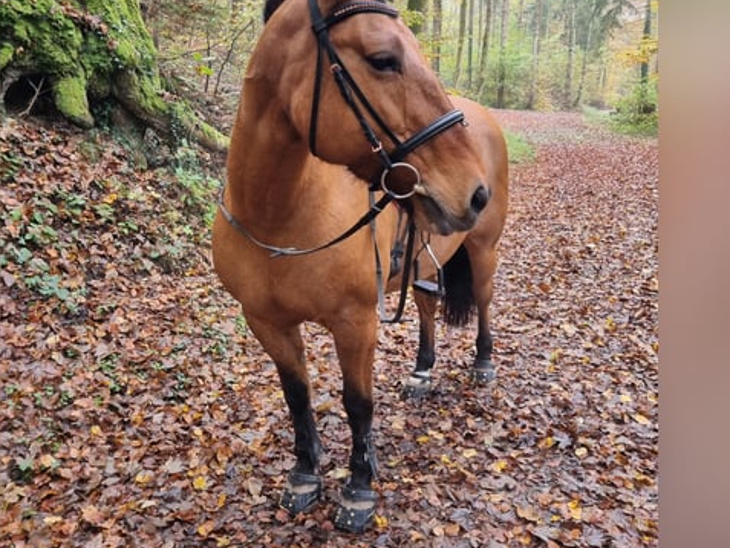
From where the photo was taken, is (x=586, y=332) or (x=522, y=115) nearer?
(x=586, y=332)

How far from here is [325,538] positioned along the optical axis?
3278 millimetres

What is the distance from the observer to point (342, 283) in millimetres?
2990

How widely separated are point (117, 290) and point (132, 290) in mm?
148

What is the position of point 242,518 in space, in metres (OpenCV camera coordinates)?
(-0.74, 1.44, 3.39)

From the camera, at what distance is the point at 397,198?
92.3 inches

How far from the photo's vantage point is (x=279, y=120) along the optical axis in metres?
2.46

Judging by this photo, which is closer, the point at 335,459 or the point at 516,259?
the point at 335,459

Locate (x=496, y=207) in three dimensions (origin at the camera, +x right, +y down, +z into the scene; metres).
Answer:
(1.12, -0.59, 4.79)

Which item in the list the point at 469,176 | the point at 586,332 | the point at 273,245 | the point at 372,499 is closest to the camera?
the point at 469,176

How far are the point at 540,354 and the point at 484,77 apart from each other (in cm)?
1814

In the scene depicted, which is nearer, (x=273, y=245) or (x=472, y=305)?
(x=273, y=245)

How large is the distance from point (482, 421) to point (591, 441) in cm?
77

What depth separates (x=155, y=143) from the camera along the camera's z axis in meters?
6.68

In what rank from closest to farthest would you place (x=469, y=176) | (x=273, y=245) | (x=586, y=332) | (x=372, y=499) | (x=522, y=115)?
(x=469, y=176) < (x=273, y=245) < (x=372, y=499) < (x=586, y=332) < (x=522, y=115)

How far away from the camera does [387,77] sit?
2.25 metres

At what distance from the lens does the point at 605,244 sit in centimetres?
842

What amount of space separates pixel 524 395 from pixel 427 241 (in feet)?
6.01

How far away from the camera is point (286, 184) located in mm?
2662

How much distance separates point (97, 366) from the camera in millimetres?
4378

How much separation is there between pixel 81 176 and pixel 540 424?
16.4ft

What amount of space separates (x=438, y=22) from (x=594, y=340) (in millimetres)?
12230

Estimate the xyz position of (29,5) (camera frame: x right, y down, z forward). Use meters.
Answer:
(-3.50, -2.80, 5.28)
